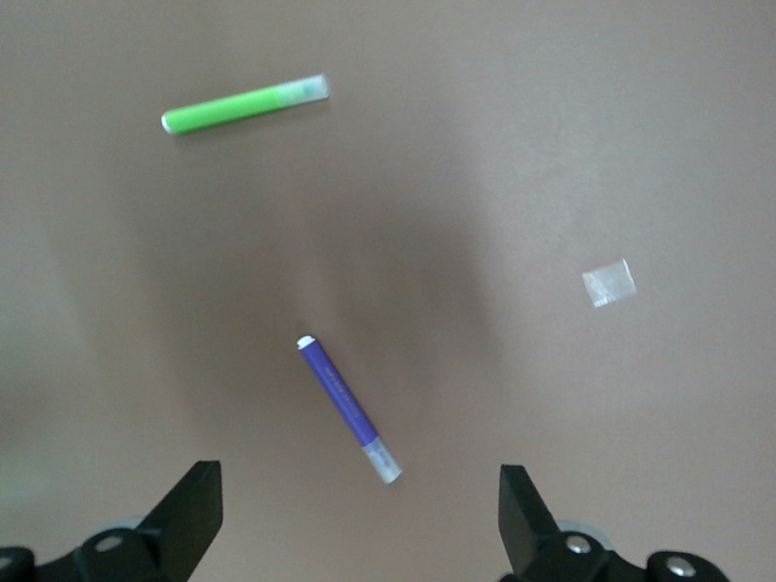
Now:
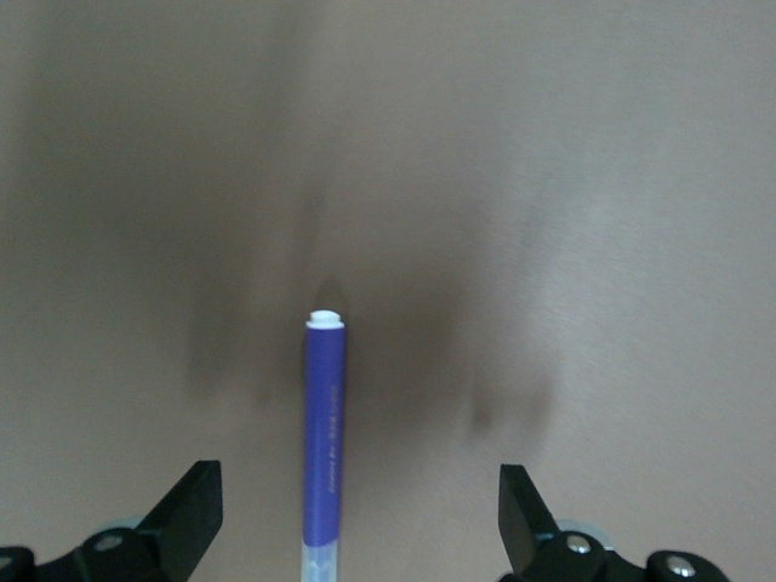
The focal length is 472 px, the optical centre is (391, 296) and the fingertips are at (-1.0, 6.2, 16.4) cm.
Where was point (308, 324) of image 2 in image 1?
[298, 348]
